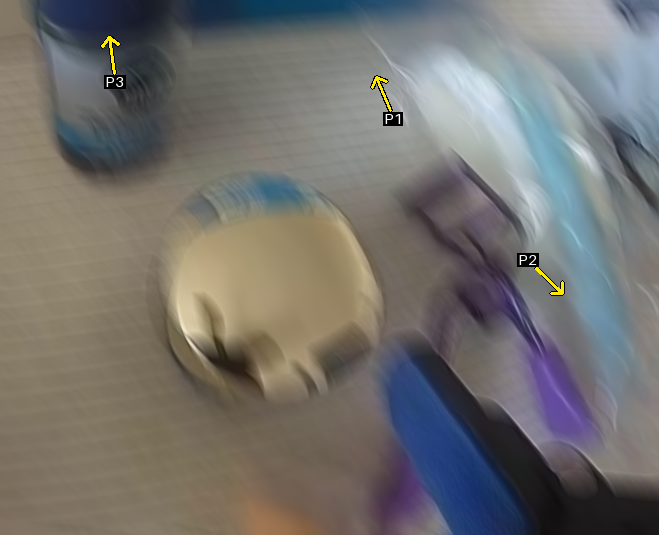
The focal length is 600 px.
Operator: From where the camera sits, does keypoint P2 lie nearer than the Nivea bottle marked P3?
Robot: No
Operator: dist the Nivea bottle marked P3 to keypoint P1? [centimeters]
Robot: 12.3 centimetres
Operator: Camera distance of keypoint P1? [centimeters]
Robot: 21.3 centimetres
